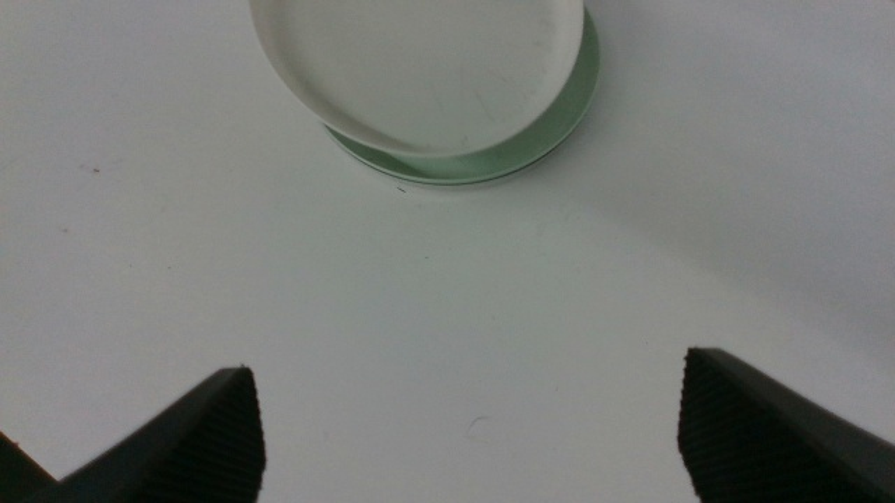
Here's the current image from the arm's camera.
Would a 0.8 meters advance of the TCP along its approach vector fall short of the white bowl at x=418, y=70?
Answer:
No.
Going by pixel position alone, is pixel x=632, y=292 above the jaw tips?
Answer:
Yes.
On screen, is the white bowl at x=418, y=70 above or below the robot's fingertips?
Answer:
Above.
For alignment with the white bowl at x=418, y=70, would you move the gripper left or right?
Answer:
Left.
